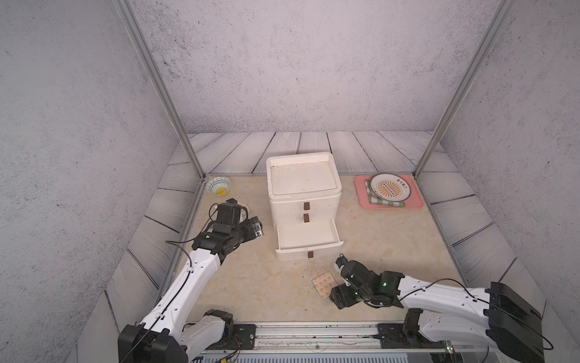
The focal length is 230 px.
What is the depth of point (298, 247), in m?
0.882
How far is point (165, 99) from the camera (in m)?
0.928
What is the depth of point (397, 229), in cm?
101.6
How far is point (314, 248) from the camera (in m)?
0.876
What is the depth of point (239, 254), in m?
0.944
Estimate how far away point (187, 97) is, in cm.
95.8
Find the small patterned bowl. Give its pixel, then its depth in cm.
(219, 185), 117.2 cm
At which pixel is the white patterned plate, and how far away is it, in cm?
(388, 187), 116.0 cm
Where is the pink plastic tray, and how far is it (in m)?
(362, 196), 1.132 m
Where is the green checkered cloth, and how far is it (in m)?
(373, 198), 1.105 m
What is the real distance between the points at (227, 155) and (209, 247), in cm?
74.1
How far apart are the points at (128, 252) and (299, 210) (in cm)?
58.1
